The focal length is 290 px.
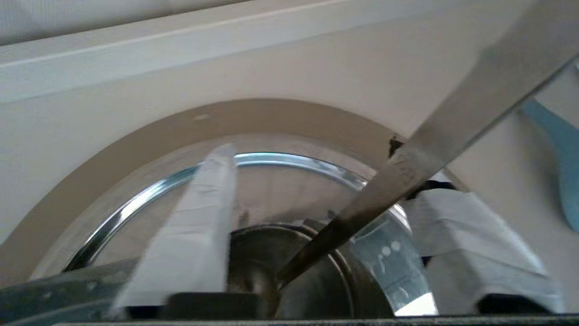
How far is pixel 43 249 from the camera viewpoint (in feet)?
0.506

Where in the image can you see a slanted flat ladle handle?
(453, 140)

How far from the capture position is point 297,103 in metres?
0.193

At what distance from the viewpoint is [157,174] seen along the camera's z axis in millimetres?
169

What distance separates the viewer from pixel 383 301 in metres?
0.156

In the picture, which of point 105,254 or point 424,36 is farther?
point 424,36

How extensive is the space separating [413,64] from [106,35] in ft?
0.673

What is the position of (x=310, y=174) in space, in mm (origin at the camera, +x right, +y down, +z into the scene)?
(12, 7, 179)

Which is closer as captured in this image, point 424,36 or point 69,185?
point 69,185

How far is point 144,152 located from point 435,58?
0.703 ft

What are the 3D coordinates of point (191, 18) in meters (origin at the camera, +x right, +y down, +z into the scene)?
(-0.062, -0.091, 0.181)

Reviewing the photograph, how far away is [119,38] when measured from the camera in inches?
6.86

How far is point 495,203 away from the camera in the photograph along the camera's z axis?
18.8 cm

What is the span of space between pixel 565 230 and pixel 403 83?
140 millimetres

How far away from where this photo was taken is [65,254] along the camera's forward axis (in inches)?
5.92

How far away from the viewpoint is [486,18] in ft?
0.768

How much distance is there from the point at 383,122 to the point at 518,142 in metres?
0.099
